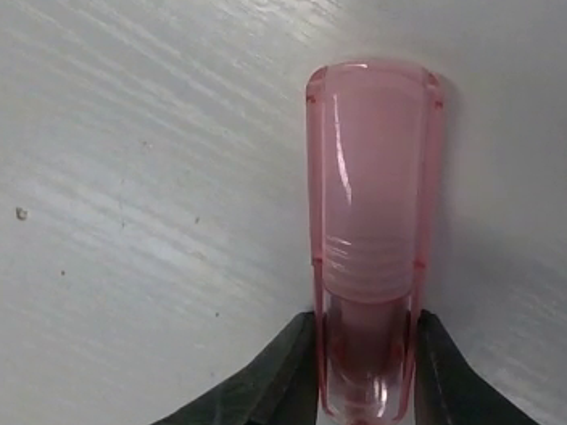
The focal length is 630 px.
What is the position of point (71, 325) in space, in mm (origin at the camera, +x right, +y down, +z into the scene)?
(-50, 27, 159)

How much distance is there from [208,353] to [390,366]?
0.146ft

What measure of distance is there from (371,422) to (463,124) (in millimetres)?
72

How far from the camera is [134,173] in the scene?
5.69 inches

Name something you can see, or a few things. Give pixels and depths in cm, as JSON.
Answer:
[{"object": "white table", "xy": [55, 108], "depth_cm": 14.3}]

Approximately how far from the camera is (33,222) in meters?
0.152

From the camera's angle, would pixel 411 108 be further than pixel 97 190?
No

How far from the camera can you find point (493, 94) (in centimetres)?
12.6

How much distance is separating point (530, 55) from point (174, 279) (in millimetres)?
92

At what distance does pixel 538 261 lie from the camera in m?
0.134

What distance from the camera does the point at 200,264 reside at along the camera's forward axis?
148 mm

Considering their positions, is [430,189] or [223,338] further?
[223,338]

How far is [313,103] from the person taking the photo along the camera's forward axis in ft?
0.418

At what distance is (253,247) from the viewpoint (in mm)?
145

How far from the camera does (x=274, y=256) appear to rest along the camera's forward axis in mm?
145

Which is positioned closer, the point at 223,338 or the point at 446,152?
the point at 446,152

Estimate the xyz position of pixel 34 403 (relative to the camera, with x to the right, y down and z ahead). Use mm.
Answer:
(-61, 48, 167)

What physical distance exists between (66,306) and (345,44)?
0.291 ft
